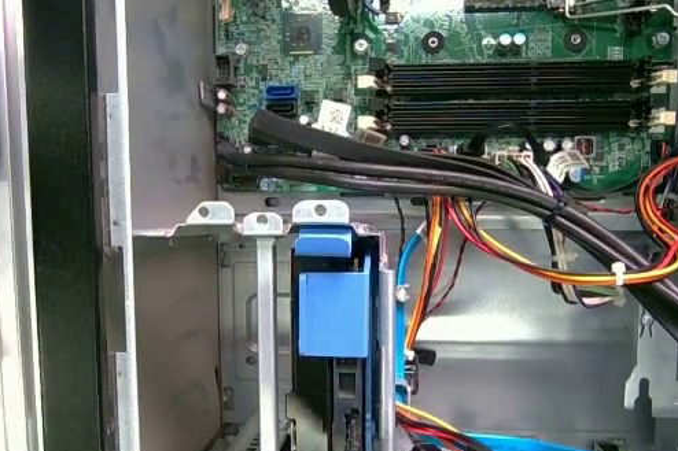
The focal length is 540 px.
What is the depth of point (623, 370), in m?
0.314
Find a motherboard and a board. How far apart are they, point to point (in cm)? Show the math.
Motherboard: pixel (446, 37), depth ≈ 29.1 cm
Board: pixel (319, 61), depth ≈ 29.8 cm
Gap across the image ≈ 7.0 cm
Depth gap = 29.8 − 29.1 = 0.7 cm
Straight-line distance = √(gap across the image² + depth gap²) = √(7.0² + 0.7²) = 7.0 cm
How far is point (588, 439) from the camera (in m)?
0.319
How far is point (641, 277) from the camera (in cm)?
21.0
